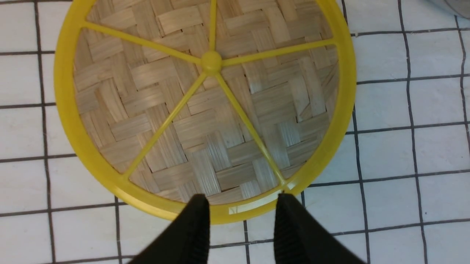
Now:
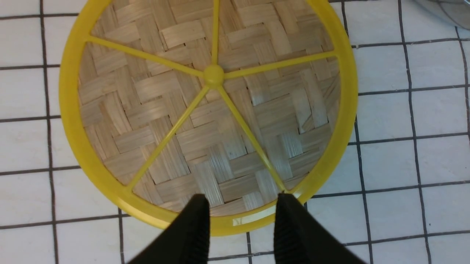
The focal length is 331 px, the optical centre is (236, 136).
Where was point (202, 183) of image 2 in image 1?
[200, 171]
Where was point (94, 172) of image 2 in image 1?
[90, 160]
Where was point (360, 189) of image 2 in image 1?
[357, 178]
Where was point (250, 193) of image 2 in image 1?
[248, 182]
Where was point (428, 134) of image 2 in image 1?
[425, 123]
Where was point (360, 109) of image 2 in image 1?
[358, 98]
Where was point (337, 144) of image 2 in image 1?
[335, 133]
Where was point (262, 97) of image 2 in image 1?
[260, 85]
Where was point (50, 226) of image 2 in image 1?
[46, 214]
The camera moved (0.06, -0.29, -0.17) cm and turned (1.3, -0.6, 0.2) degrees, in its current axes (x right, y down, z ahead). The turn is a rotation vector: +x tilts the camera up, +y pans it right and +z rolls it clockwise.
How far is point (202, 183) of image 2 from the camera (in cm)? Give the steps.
Same point in image 1: (200, 171)
Lens distortion: small
Without the rotation = (200, 171) rotated by (-1.3, 0.6, -0.2) degrees = (204, 179)
Shift in y = 179 - 183 = -4 px, too small to triangulate
Estimated depth: about 22.6 cm
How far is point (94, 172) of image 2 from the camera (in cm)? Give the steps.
Same point in image 1: (90, 160)
Lens distortion: small
Without the rotation = (90, 160) rotated by (-1.3, 0.6, -0.2) degrees = (94, 168)
Shift in y = 168 - 172 = -4 px, too small to triangulate
Estimated depth: about 22.9 cm
